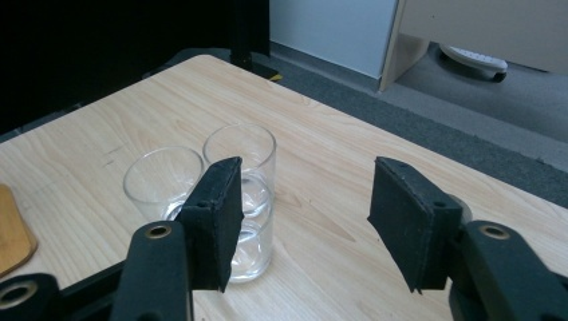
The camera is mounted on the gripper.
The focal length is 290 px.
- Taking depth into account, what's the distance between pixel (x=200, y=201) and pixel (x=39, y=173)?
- It comes to 44.3 cm.
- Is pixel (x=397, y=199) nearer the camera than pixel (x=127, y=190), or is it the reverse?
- Going with pixel (x=397, y=199).
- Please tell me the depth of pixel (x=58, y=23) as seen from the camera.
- Somewhere near 103.2 cm.
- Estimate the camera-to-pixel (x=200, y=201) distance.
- 7.2 cm, roughly.
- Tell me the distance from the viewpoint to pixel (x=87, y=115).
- About 48.0 cm.
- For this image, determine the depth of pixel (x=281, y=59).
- Pixel (x=281, y=59) sits about 183.9 cm away.
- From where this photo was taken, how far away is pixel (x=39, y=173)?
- Estimated at 39.0 cm.
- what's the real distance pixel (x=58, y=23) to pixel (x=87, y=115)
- That's roughly 84.1 cm.
